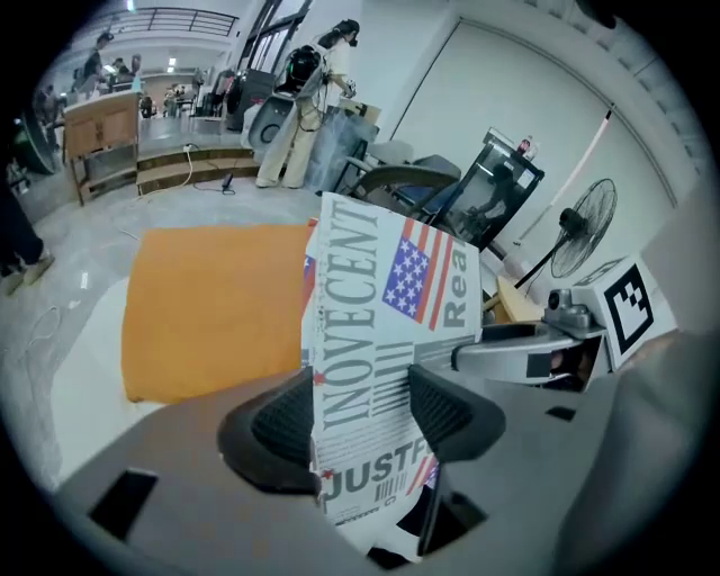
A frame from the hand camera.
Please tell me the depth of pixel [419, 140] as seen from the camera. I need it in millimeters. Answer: about 1386 mm
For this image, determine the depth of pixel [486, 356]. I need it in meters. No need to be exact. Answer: about 0.10 m
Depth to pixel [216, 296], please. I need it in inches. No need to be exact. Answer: about 9 in
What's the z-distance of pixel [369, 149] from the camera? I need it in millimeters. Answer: about 1360 mm
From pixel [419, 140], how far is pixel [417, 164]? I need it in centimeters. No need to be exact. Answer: about 57 cm
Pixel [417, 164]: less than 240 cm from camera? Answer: yes
